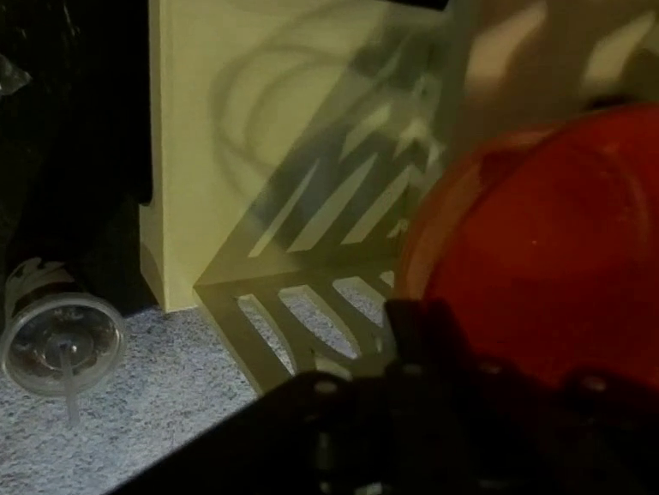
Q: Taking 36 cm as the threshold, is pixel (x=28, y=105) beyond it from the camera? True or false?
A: True.
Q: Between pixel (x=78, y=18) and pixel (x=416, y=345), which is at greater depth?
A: pixel (x=78, y=18)
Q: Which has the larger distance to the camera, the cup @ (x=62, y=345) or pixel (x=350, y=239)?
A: pixel (x=350, y=239)
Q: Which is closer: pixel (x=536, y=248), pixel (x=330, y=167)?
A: pixel (x=536, y=248)
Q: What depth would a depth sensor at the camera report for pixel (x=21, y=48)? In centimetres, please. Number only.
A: 51.7
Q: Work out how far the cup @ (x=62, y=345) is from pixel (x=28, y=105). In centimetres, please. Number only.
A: 21.4
